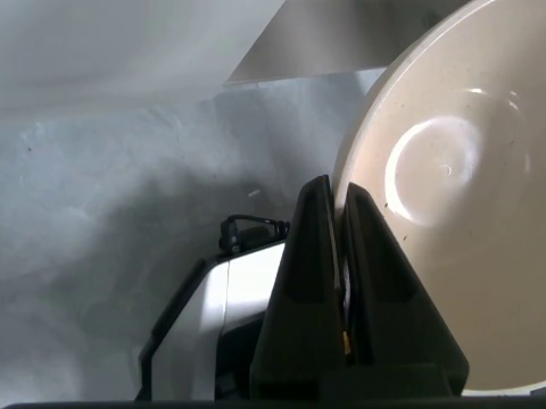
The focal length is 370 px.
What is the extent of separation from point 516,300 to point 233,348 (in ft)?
1.43

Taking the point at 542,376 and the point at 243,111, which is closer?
the point at 542,376

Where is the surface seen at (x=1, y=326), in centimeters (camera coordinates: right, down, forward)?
(-42.1, 19.1, 61.3)

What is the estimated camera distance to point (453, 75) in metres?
0.13

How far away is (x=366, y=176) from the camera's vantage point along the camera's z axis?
0.454ft

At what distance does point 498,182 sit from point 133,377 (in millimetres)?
746

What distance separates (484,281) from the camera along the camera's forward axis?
0.506ft

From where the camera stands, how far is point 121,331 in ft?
2.29

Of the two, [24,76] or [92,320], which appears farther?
[92,320]

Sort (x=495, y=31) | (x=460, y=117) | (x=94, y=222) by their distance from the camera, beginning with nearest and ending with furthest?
(x=495, y=31) < (x=460, y=117) < (x=94, y=222)

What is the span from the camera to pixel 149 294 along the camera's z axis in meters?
0.71

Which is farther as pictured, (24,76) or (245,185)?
(245,185)

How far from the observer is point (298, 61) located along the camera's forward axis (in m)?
0.65

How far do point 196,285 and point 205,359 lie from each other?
102 millimetres

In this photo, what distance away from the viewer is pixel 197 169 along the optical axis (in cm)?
71.0

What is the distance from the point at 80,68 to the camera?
14.53 inches

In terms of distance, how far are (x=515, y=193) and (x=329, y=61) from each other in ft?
1.91

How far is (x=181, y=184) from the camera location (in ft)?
2.31

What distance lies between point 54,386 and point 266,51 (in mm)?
679

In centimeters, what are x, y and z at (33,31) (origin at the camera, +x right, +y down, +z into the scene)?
(-16.8, -12.2, 27.7)

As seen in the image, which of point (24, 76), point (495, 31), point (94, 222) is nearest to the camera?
point (495, 31)

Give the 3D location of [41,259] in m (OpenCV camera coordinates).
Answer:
(-0.370, 0.089, 0.628)

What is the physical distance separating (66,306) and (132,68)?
0.45 meters
